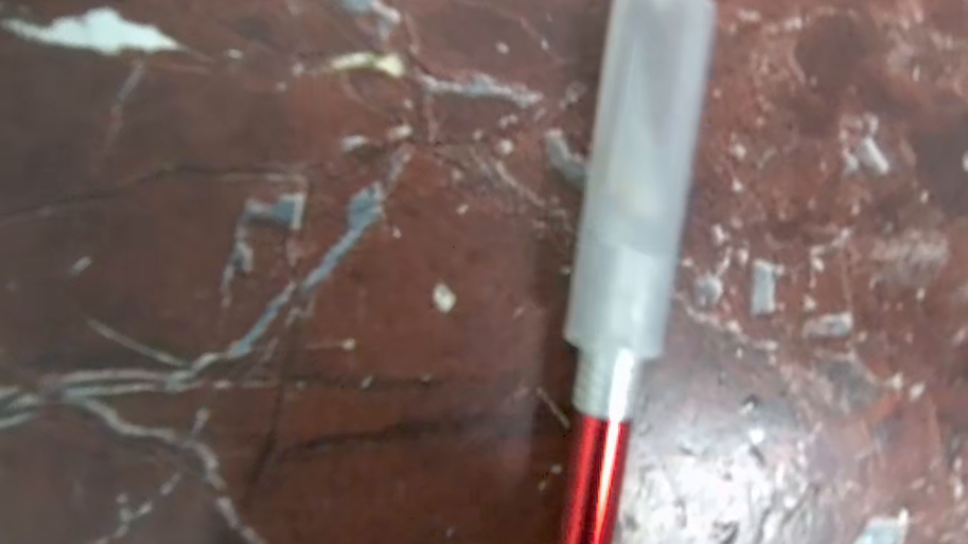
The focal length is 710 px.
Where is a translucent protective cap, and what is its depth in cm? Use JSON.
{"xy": [662, 22], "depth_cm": 8.5}
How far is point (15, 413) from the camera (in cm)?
8.1
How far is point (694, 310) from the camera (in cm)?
9.8
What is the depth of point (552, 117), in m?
0.09
